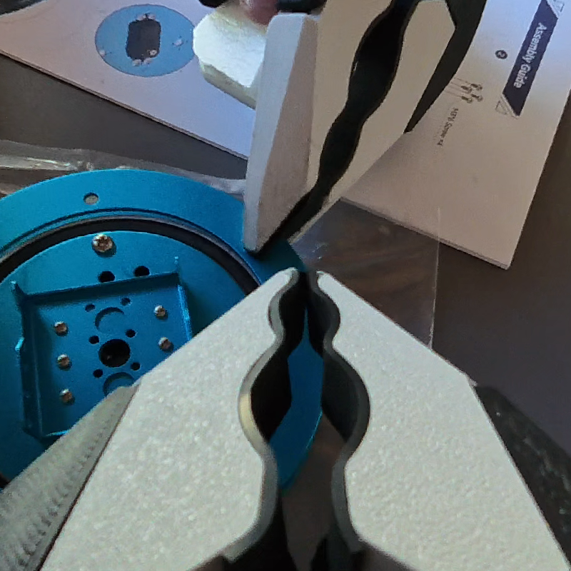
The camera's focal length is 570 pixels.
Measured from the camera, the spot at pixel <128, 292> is 0.17m away.
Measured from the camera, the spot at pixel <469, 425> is 0.09m away.
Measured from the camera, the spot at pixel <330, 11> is 0.16m away.
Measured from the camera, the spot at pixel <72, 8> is 0.25m away.
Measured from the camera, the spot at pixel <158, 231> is 0.18m away.
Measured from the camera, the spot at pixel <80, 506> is 0.07m away.
